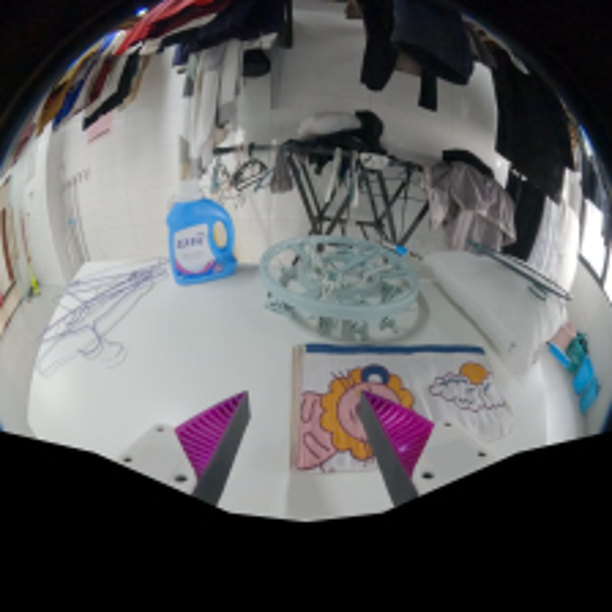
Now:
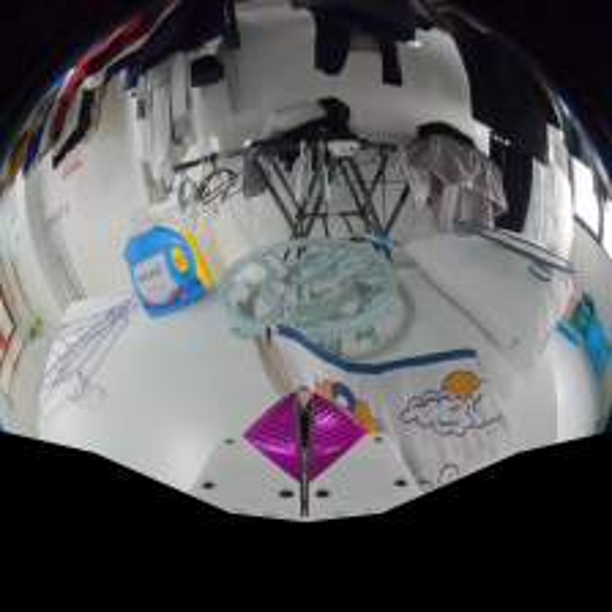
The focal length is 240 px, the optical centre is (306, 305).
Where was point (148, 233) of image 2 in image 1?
[195, 203]
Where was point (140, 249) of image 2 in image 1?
[184, 217]
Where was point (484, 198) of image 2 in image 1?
[496, 227]
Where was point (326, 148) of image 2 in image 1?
[358, 159]
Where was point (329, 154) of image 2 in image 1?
[358, 164]
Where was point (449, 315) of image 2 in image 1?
[457, 320]
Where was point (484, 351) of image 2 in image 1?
[486, 352]
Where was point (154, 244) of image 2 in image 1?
[199, 214]
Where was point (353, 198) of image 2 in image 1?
[372, 209]
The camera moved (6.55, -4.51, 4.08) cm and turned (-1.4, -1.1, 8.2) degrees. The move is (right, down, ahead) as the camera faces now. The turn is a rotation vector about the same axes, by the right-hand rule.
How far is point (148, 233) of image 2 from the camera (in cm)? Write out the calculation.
In image 1: (195, 203)
Lens distortion: too large to triangulate
Depth by eye ≈ 37.2 cm
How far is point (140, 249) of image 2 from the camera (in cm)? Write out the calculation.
In image 1: (184, 217)
Lens distortion: too large to triangulate
Depth by eye ≈ 37.1 cm
